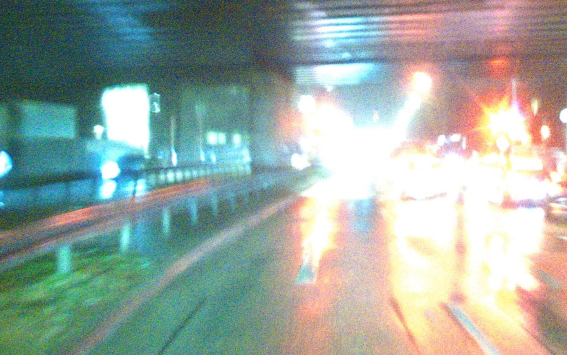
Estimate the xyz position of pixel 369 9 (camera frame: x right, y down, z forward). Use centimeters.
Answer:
(223, -413, 1616)

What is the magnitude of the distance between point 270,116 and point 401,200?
25.2 feet

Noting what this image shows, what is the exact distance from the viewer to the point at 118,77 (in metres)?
31.4

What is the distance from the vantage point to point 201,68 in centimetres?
2959

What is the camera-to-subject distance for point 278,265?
909 cm

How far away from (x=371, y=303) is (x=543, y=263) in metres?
4.07

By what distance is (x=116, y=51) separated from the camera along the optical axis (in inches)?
891

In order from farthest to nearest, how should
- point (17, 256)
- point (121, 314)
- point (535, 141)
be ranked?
point (535, 141) → point (121, 314) → point (17, 256)

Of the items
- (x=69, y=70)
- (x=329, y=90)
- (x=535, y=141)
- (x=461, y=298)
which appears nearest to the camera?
(x=461, y=298)

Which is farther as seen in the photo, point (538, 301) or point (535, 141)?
point (535, 141)

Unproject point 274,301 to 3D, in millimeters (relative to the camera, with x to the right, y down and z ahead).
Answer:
(-93, 1291, 6986)

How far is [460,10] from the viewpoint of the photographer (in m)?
15.7

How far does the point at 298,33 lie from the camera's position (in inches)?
743

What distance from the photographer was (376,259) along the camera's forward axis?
9918 mm

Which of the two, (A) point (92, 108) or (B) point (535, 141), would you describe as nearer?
(B) point (535, 141)

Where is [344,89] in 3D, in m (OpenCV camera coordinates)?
(4.03, -5.55, 41.60)

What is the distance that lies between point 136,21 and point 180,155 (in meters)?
61.6

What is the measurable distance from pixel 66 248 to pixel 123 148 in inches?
2268

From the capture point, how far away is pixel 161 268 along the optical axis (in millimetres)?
7962

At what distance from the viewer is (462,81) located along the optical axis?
32.7m

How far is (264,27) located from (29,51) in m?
9.56

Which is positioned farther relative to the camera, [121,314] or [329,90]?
[329,90]

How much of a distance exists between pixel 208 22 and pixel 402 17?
5348 millimetres
